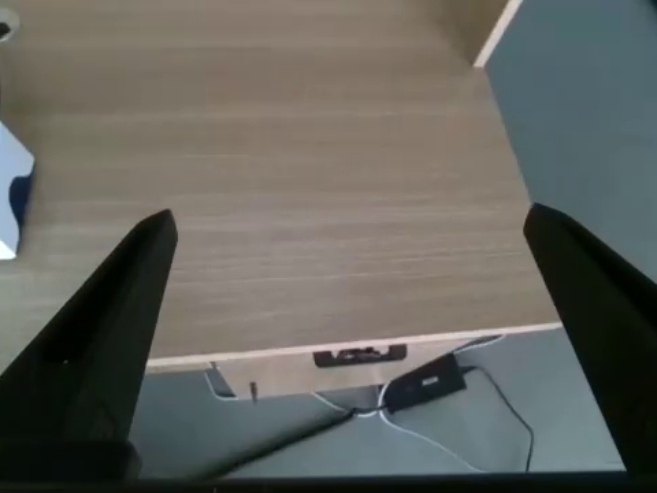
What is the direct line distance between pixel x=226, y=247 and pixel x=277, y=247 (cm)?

approximately 4.6cm

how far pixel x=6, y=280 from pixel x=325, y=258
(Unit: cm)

approximately 26.9cm

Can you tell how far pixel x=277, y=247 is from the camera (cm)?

approximately 41.0cm

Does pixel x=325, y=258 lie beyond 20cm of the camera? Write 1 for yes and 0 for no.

1

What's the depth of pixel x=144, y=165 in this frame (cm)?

approximately 41.8cm

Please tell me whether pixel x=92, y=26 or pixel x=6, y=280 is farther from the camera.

pixel x=92, y=26

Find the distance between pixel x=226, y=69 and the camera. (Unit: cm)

approximately 47.7cm

